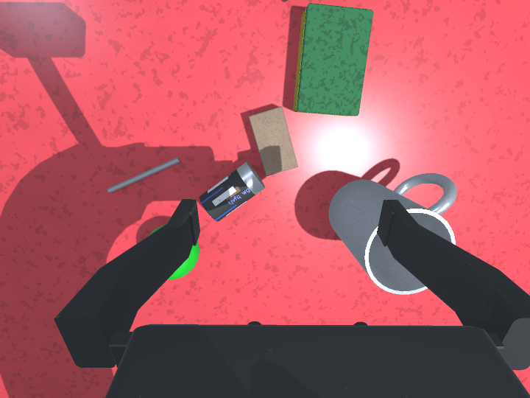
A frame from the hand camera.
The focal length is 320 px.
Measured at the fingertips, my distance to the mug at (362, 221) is 10.6 centimetres.
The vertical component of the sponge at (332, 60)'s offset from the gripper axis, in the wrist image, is 6.8 centimetres up.
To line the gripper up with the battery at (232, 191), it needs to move 4.7 centimetres left.
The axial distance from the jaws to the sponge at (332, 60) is 15.6 centimetres.
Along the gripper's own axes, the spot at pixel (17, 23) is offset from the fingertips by 24.5 centimetres left, 9.8 centimetres up and 17.7 centimetres forward.
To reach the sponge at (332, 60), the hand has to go right.
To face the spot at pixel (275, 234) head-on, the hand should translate 0.3 centimetres left and 11.3 centimetres down.
